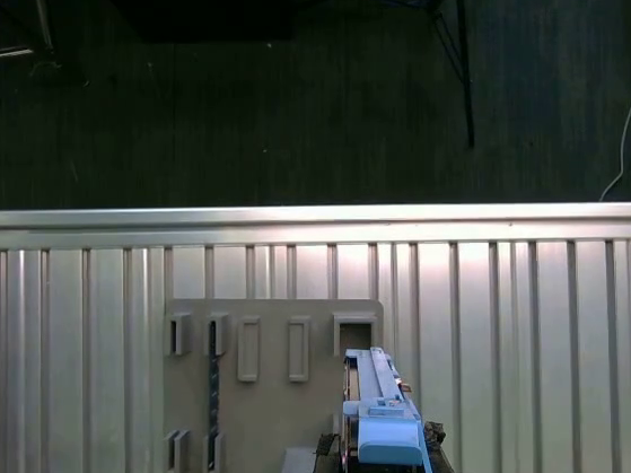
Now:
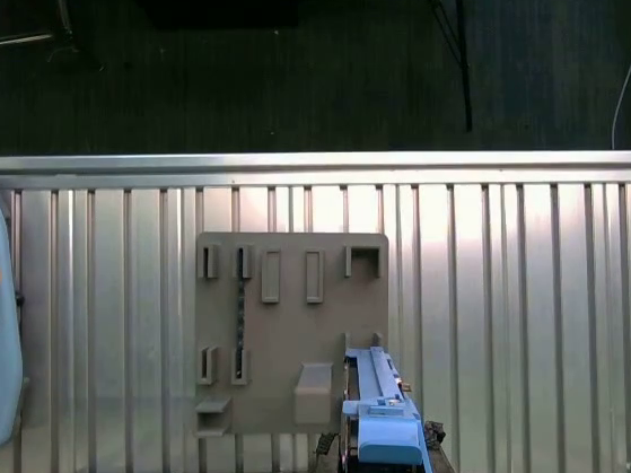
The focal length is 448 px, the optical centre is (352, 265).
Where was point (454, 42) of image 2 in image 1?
[456, 56]
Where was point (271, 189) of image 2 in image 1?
[250, 247]
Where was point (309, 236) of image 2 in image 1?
[293, 304]
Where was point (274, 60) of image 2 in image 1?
[267, 74]
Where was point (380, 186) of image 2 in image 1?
[374, 244]
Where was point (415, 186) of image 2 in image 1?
[414, 244]
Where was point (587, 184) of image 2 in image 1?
[609, 241]
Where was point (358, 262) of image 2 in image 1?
[348, 334]
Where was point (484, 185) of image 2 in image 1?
[492, 243]
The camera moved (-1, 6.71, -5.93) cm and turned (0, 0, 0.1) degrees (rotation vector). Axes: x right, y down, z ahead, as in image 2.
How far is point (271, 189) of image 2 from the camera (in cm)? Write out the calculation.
Match in image 1: (250, 247)
Lens distortion: small
Without the rotation = (250, 247) rotated by (0, 0, -0.1) degrees = (250, 247)
Disparity in y = 247 − 189 = 58 px
Pixels from centre = 247 − 265 = -18 px
Depth = (focal length × move down − pixels from centre × move ahead) / disparity = (448 × 6.71 − (-18) × (-5.93)) / 58 = (3006.08 − 106.74) / 58 = 2899.34 / 58 = 50.0 cm
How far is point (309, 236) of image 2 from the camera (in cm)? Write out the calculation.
Match in image 1: (293, 304)
Lens distortion: small
Without the rotation = (293, 304) rotated by (0, 0, -0.1) degrees = (293, 304)
Disparity in y = 304 − 236 = 68 px
Pixels from centre = 304 − 265 = 39 px
Depth = (focal length × move down − pixels from centre × move ahead) / disparity = (448 × 6.71 − 39 × (-5.93)) / 68 = (3006.08 − (-231.27)) / 68 = 3237.35 / 68 = 47.6 cm
